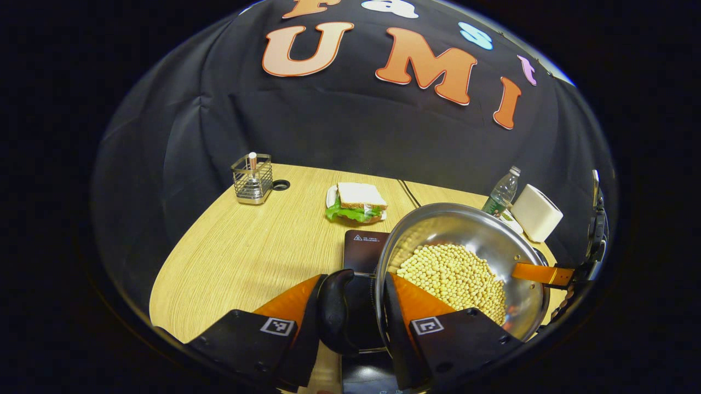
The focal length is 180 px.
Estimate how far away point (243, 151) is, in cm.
61.5
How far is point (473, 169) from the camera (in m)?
0.654
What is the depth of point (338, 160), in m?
0.624
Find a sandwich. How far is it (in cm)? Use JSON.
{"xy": [358, 204], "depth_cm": 39.0}
